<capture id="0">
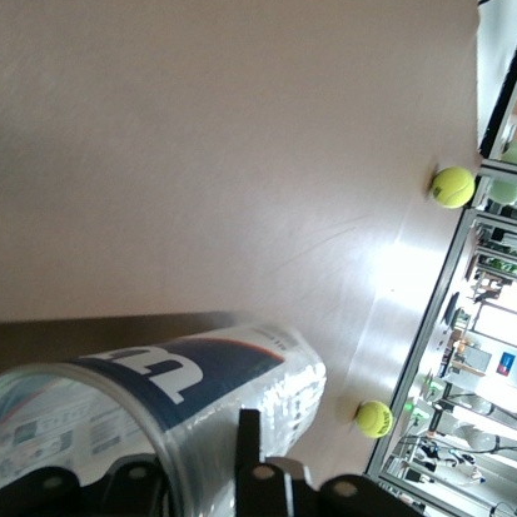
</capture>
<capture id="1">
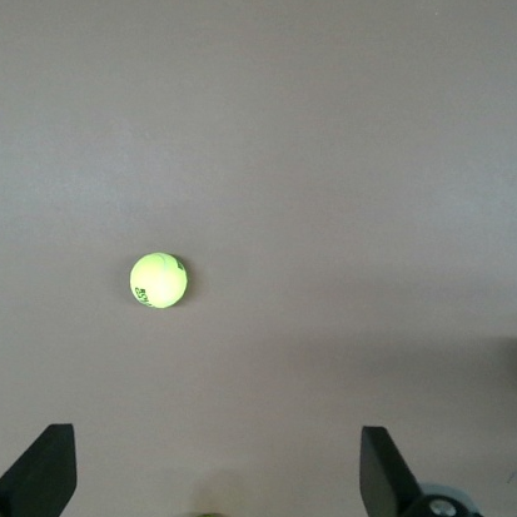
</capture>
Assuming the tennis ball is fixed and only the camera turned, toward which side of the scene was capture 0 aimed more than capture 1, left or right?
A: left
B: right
A
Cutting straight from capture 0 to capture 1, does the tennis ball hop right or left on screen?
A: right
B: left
B
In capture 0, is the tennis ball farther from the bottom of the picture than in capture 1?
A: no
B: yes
B
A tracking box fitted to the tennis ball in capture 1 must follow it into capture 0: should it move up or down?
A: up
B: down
A
